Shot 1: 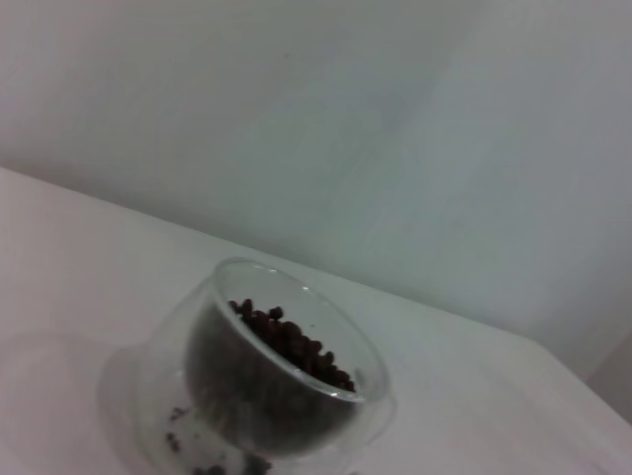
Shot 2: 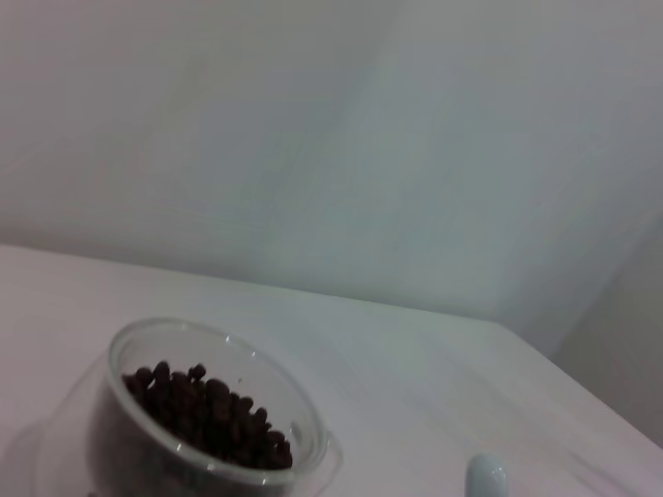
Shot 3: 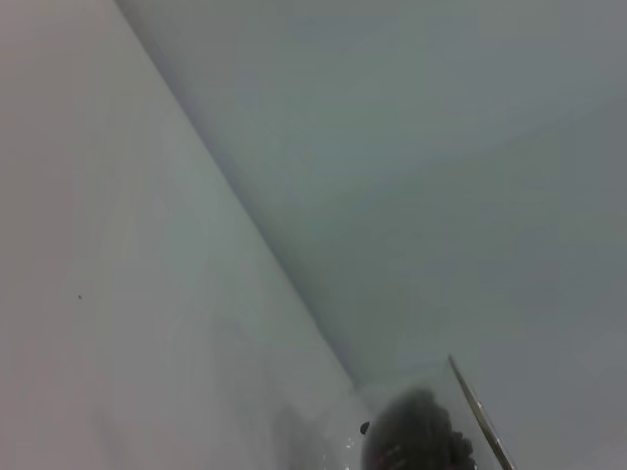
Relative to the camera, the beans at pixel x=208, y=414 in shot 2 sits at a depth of 24.2 centimetres.
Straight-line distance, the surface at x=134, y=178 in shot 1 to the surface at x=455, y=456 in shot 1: 30.6 centimetres.
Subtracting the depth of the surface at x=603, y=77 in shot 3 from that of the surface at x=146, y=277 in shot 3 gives -22.1 centimetres.
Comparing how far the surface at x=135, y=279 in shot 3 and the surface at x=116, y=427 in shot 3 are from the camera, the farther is the surface at x=135, y=279 in shot 3.
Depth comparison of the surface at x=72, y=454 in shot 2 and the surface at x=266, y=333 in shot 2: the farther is the surface at x=266, y=333 in shot 2.
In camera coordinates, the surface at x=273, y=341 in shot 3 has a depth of 40.6 centimetres.
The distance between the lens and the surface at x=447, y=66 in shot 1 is 52.7 centimetres.
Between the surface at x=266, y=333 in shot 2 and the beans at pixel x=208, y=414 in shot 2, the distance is 25.0 centimetres.
